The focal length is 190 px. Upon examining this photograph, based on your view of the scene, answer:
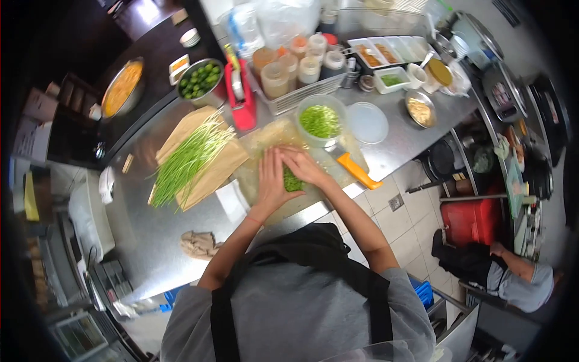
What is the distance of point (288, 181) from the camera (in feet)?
1.548

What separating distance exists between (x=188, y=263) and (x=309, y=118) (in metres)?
0.582

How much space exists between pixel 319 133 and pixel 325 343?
1.533 ft

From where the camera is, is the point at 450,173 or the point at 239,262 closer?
the point at 239,262

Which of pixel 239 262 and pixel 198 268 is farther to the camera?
pixel 198 268

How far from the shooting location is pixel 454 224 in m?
1.226

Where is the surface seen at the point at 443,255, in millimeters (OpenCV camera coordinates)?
(1521, 732, 1345)

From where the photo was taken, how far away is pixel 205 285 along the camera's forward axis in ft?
1.031

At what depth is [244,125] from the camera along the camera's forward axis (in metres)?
0.507

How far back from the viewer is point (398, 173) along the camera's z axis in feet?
4.595

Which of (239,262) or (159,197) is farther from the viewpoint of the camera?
(159,197)

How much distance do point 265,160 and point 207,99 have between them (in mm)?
275

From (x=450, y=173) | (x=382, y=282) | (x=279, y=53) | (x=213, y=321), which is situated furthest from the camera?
(x=450, y=173)

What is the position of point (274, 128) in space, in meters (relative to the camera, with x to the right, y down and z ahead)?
(-0.059, -0.158, 0.509)

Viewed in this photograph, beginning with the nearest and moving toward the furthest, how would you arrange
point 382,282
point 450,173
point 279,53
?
point 382,282, point 279,53, point 450,173

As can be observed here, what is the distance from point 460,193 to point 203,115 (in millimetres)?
1946

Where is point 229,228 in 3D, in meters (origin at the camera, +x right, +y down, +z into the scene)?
(-0.193, 0.130, 0.506)

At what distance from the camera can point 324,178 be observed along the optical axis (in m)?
0.419

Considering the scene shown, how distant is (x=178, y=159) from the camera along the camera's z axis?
48.9 centimetres

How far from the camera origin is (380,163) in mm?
529

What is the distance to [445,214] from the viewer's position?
1335mm

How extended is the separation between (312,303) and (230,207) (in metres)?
0.356

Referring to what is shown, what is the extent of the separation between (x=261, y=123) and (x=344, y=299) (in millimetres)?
538
